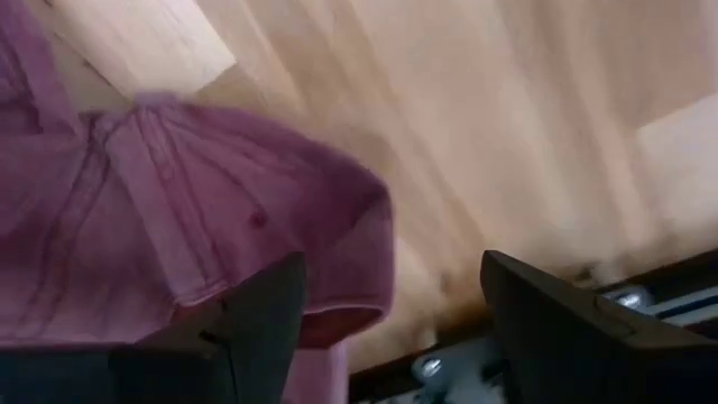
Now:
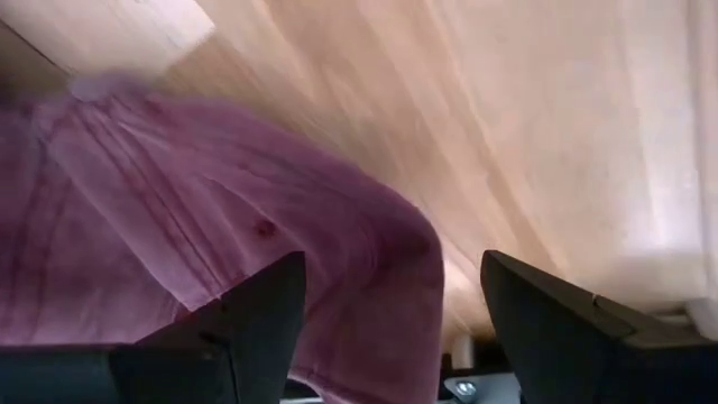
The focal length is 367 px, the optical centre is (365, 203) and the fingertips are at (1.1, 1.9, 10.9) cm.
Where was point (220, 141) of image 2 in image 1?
[233, 135]
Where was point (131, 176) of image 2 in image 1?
[162, 167]
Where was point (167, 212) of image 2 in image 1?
[186, 200]
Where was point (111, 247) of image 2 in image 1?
[132, 238]
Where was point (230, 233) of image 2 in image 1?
[230, 225]
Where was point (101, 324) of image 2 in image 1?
[107, 315]
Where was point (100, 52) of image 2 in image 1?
[151, 78]
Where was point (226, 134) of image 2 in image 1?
[238, 128]
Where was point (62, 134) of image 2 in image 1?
[119, 130]
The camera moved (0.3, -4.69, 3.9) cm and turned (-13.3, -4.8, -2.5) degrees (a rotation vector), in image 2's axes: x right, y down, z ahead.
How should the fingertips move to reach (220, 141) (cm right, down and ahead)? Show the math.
Same point in image 1: (233, 135)
Lens distortion: small
Without the rotation = (233, 135) rotated by (13.3, 4.8, 2.5) degrees = (264, 39)
Disparity in y = 39 − 141 = -102 px
Pixels from centre = 39 − 203 = -164 px
Depth = (focal length × move down − pixels from centre × move ahead) / disparity = (367 × (-4.69) − (-164) × 3.9) / (-102) = (-1721.23 − (-639.6)) / (-102) = -1081.63 / (-102) = 10.6 cm
Right of the camera = (x − centre x) × depth / focal length = (220 − 365) × 10.6 / 367 = -4.2 cm
Down from the camera = (y − centre y) × depth / focal length = (141 − 203) × 10.6 / 367 = -1.8 cm
From the fingertips = (right, down, depth) − fingertips = (-4.2, -1.8, 10.6) − (1.1, 1.9, 10.9) = (-5.3, -3.7, -0.3) cm
Between the fingers? no
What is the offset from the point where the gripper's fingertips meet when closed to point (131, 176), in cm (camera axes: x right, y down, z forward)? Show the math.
Same point in image 1: (162, 167)
Lens distortion: small
Without the rotation = (162, 167) rotated by (13.3, 4.8, 2.5) degrees = (195, 72)
Disparity in y = 72 − 176 = -104 px
Pixels from centre = 72 − 203 = -131 px
Depth = (focal length × move down − pixels from centre × move ahead) / disparity = (367 × (-4.69) − (-131) × 3.9) / (-104) = (-1721.23 − (-510.9)) / (-104) = -1210.33 / (-104) = 11.6 cm
Right of the camera = (x − centre x) × depth / focal length = (131 − 365) × 11.6 / 367 = -7.4 cm
Down from the camera = (y − centre y) × depth / focal length = (176 − 203) × 11.6 / 367 = -0.9 cm
From the fingertips = (right, down, depth) − fingertips = (-7.4, -0.9, 11.6) − (1.1, 1.9, 10.9) = (-8.5, -2.8, 0.7) cm
Between the fingers? no
